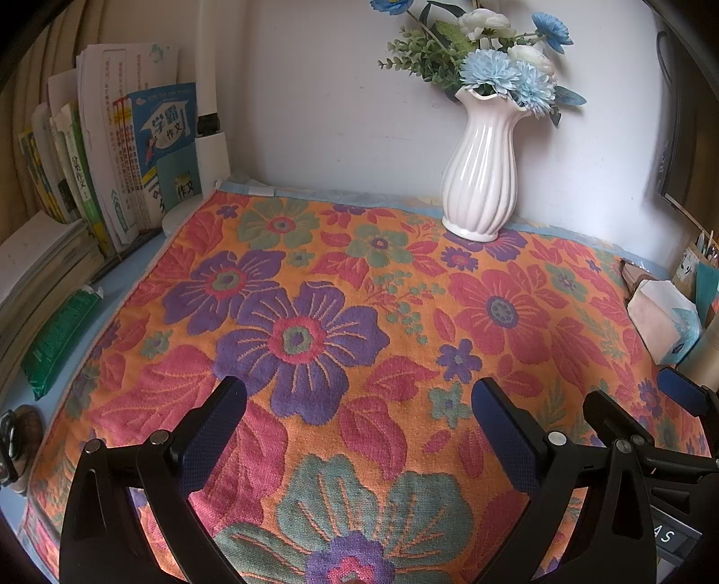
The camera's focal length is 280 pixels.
I'm wondering how far the point at <358, 296> is from the point at <178, 480>. Use centimetres. Reply in plain English. -> The straight-line distance between the point at <178, 480> and the point at <358, 296> is 17.5 centimetres.
ok so the point at <361, 444> and the point at <494, 348>, which one is further away from the camera in this shot
Reply in plain English. -> Between the point at <361, 444> and the point at <494, 348>, the greater distance from the camera belongs to the point at <494, 348>.
Looking at this photo, what's the depth of the point at <443, 468> (centimetres)? Reply in plain English. -> Relative to the camera, the point at <443, 468> sits at a depth of 11.6 centimetres.
Compare the depth of the point at <236, 195> and the point at <178, 480>; which is closer to the camera? Reply in plain English. -> In the depth comparison of the point at <236, 195> and the point at <178, 480>, the closer one is the point at <178, 480>.
depth of the point at <358, 296>
Use centimetres. Reply in plain English. -> The z-distance from the camera to the point at <358, 296> is 21.0 centimetres.
Checking: how far is the point at <509, 136> from my camera right now (centimetres)? Reply in plain English. -> The distance from the camera to the point at <509, 136> is 21.7 centimetres.
